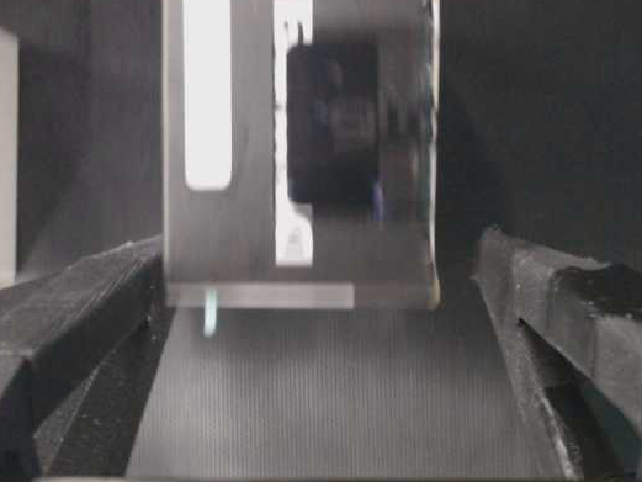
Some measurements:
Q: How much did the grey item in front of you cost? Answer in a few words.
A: I can't tell from the photo.
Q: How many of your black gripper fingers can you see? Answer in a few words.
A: Two gripper fingers.
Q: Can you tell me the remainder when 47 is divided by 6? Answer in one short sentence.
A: The remainder is 5.
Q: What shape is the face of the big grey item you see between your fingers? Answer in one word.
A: Rectangular
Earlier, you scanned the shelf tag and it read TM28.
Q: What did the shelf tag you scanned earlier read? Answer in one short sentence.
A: The shelf tag read TM28.
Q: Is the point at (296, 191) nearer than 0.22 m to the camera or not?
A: yes
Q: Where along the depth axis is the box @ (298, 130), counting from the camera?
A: 0.134 m
